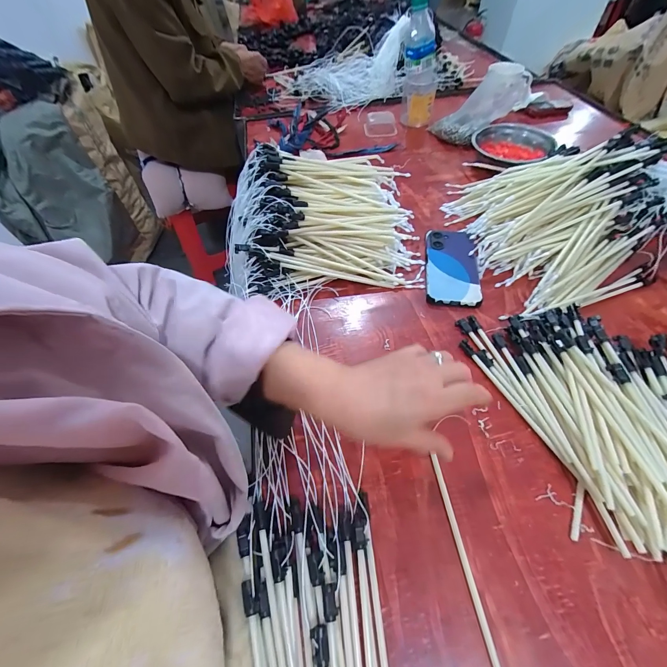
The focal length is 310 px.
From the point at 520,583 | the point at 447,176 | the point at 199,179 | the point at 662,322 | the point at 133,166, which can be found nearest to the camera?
the point at 520,583

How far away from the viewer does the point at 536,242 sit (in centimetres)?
46.8

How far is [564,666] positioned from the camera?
9.36 inches

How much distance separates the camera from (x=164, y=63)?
2.530ft

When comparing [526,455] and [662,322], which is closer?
[526,455]

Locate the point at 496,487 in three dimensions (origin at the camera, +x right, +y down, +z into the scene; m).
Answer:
(0.167, 0.157, 0.313)

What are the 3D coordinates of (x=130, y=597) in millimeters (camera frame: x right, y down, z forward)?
(-98, 128, 149)

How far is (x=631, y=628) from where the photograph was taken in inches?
9.84

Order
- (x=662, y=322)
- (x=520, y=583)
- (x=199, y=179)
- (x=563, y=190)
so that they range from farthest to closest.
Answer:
(x=199, y=179), (x=563, y=190), (x=662, y=322), (x=520, y=583)

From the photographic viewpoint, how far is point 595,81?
1.22 meters

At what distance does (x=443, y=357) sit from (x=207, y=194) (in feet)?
3.60

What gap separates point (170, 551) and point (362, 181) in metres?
0.56

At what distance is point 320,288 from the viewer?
1.572 ft

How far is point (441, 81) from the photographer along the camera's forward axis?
921 mm

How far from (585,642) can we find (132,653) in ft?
1.07

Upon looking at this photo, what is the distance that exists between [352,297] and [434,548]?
325 mm

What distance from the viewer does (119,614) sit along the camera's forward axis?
0.14m

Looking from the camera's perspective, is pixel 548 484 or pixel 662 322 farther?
pixel 662 322

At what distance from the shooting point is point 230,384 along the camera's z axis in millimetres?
266

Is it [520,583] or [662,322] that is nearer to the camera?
[520,583]

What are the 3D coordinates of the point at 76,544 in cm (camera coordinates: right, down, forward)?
(-11.9, 9.8, 14.2)

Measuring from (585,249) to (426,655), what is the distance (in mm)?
519

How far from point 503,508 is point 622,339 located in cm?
26.3
